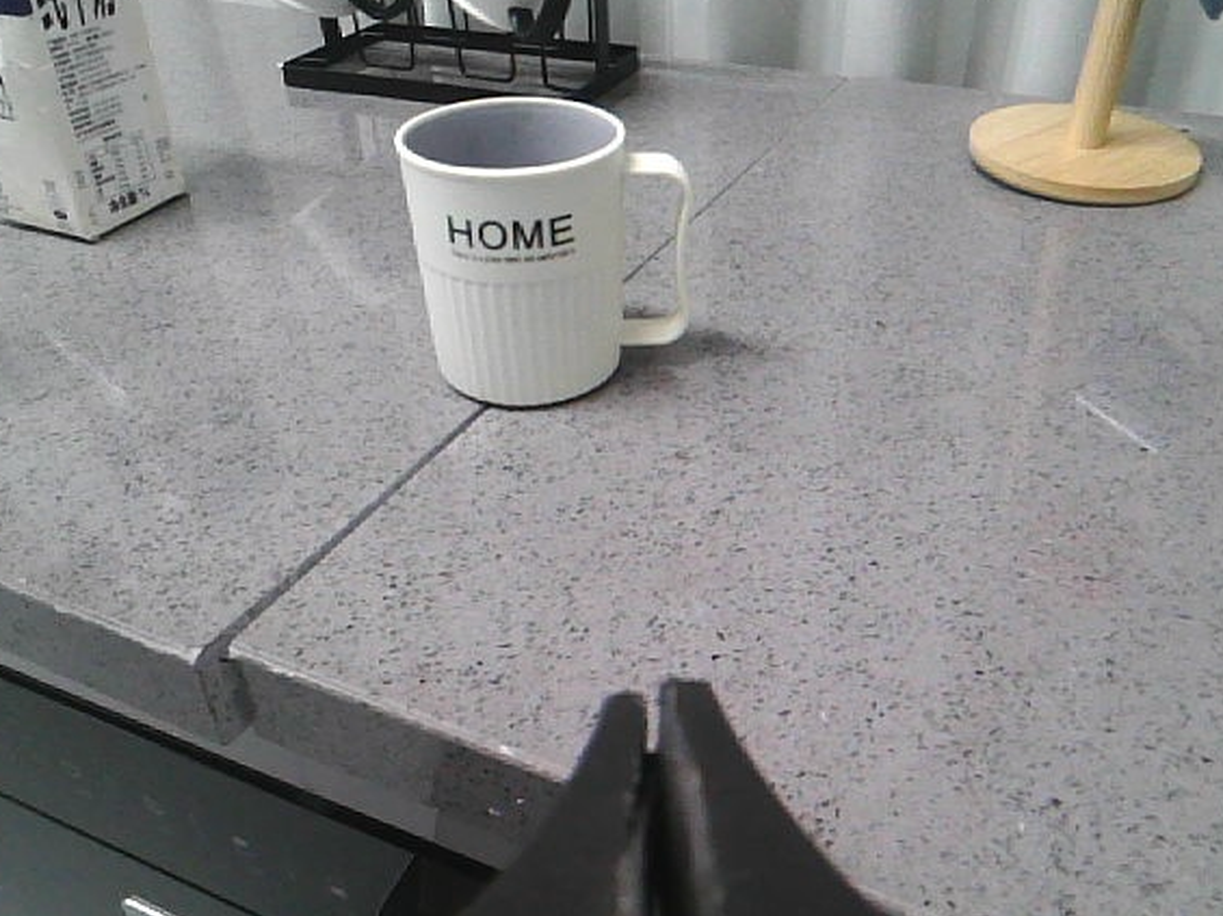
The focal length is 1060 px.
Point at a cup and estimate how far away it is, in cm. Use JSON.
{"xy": [514, 178], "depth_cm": 35.5}
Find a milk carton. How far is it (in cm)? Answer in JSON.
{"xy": [70, 156], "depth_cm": 52.0}
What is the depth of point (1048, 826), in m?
0.26
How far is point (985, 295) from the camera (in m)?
0.49
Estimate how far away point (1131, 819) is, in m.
0.26
